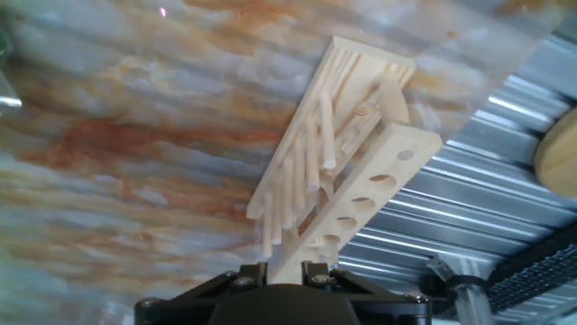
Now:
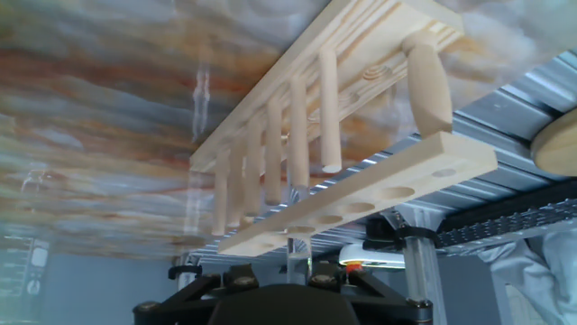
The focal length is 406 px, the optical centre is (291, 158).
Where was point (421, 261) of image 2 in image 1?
[473, 310]
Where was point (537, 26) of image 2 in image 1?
[476, 60]
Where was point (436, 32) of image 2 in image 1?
[395, 70]
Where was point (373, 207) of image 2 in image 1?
[374, 203]
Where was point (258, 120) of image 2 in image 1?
[289, 160]
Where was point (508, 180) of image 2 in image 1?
[539, 215]
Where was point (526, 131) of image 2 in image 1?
[523, 155]
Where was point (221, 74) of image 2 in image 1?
[260, 127]
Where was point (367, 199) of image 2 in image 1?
[364, 193]
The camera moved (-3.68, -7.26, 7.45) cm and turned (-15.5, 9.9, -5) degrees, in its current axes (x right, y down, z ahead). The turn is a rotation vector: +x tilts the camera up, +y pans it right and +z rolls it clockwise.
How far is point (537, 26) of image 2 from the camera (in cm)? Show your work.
Match in image 1: (476, 60)
Lens distortion: small
Without the rotation = (476, 60) rotated by (15.5, -9.9, 5) degrees = (423, -41)
Disparity in x = 423 − 537 = -114 px
Pixels from centre = 423 − 291 = 132 px
Depth = (focal length × move right − pixels from centre × move ahead) / disparity = (406 × (-3.68) − 132 × 7.45) / (-114) = (-1494.08 − 983.4) / (-114) = -2477.48 / (-114) = 21.7 cm
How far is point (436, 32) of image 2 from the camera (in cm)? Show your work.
Match in image 1: (395, 70)
Lens distortion: small
Without the rotation = (395, 70) rotated by (15.5, -9.9, 5) degrees = (342, -43)
Disparity in x = 342 − 436 = -94 px
Pixels from centre = 342 − 291 = 51 px
Depth = (focal length × move right − pixels from centre × move ahead) / disparity = (406 × (-3.68) − 51 × 7.45) / (-94) = (-1494.08 − 379.95) / (-94) = -1874.03 / (-94) = 19.9 cm
